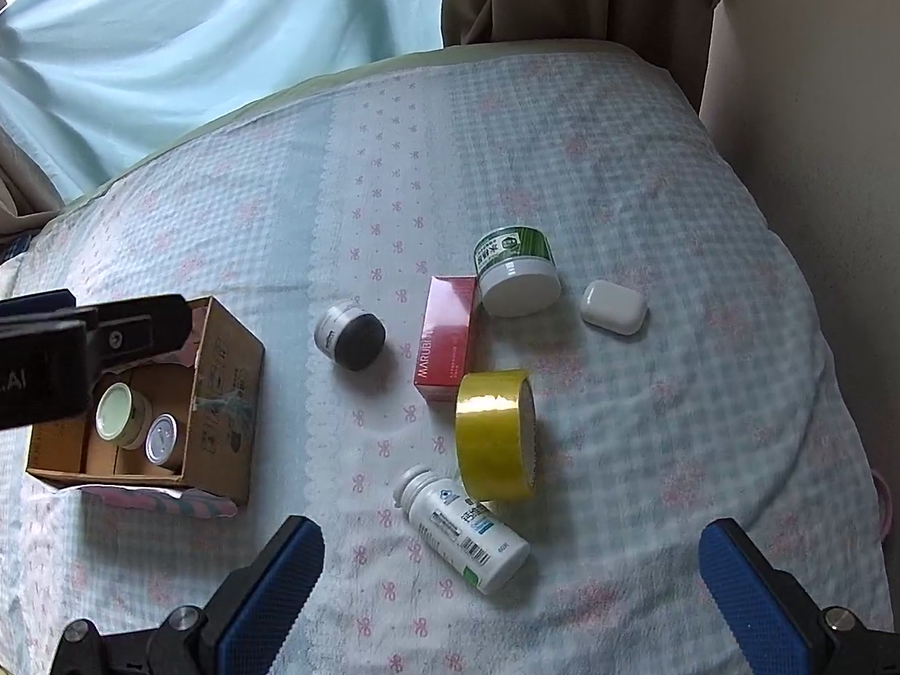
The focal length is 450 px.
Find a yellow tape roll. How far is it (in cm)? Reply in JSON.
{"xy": [496, 405], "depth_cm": 28.2}
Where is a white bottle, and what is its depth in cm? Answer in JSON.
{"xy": [456, 526], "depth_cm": 29.8}
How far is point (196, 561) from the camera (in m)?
0.33
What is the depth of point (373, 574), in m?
0.33
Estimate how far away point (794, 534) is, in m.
0.31
